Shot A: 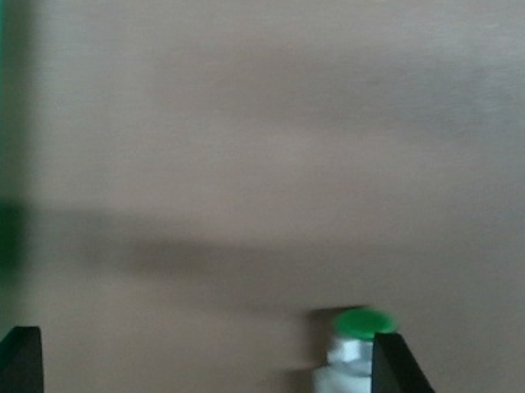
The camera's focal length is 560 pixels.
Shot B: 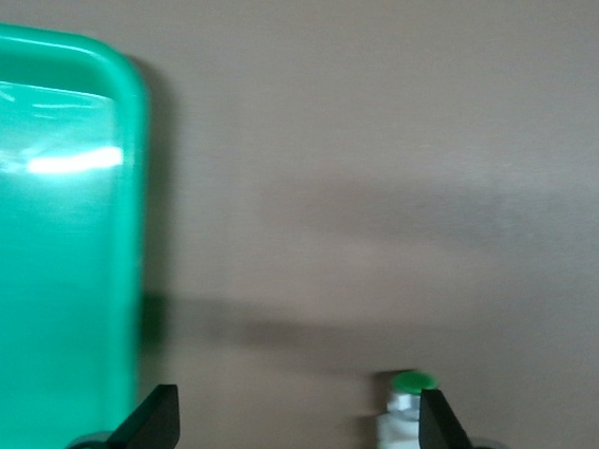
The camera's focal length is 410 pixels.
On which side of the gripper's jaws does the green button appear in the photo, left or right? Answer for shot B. right
